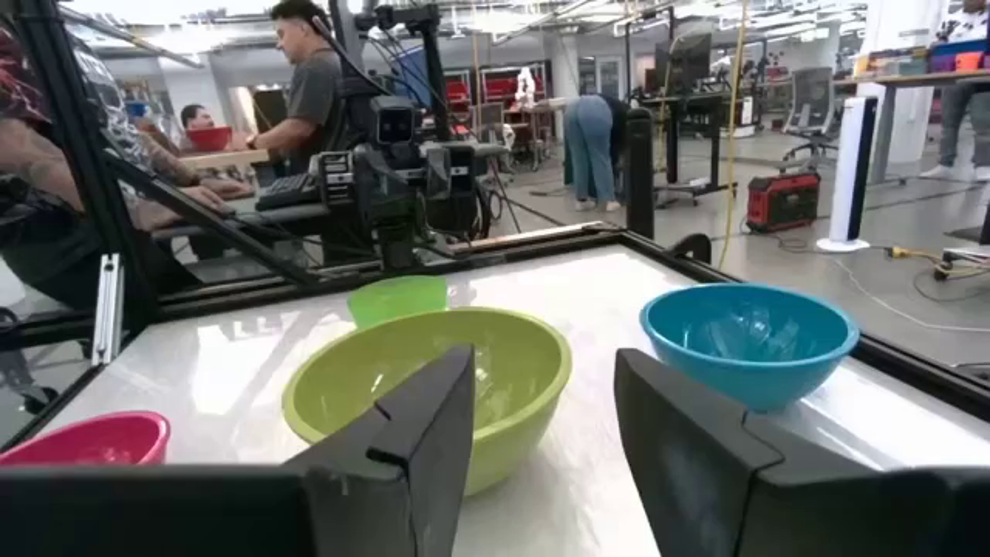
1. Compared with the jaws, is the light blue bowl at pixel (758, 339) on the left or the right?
right
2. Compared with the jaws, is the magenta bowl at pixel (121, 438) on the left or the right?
left
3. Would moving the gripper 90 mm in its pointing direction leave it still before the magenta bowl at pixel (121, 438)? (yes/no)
yes
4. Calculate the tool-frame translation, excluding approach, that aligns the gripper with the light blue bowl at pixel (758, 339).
right by 8.8 in, then down by 5.9 in
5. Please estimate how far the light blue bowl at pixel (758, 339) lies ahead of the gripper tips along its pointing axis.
approx. 12.0 in
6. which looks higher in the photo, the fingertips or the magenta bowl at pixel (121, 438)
the fingertips
